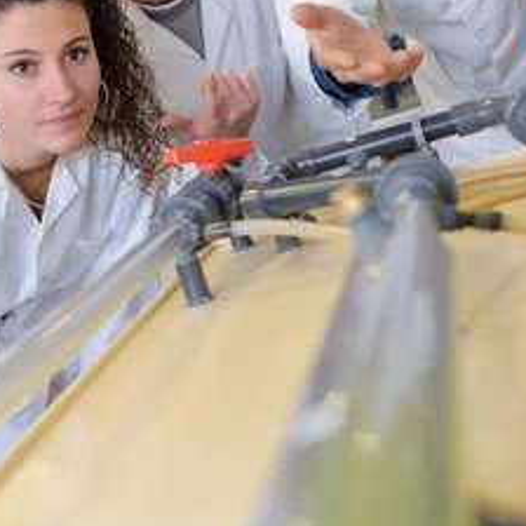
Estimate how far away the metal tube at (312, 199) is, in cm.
96.9
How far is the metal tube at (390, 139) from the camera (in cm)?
107.0
